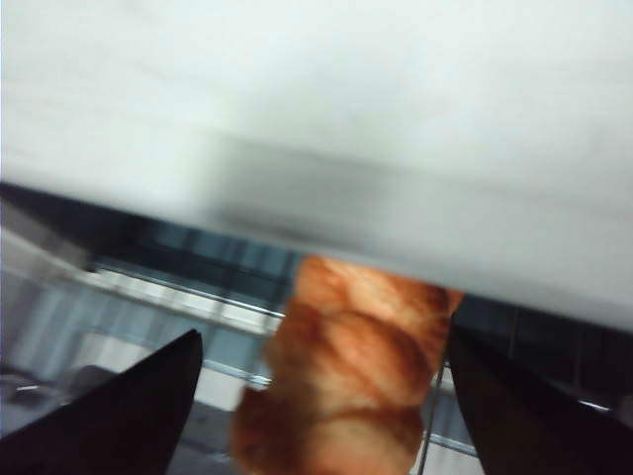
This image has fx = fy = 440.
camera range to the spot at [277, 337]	0.128 m
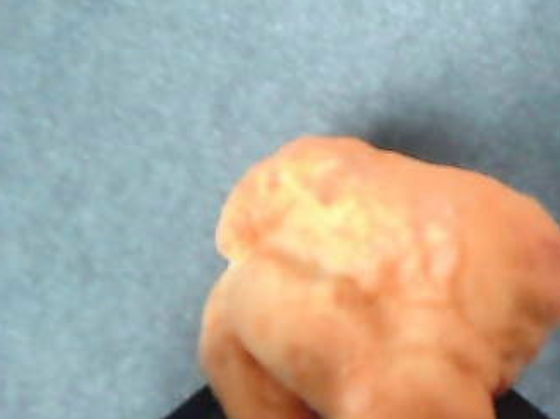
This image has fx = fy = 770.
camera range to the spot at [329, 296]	0.099 m
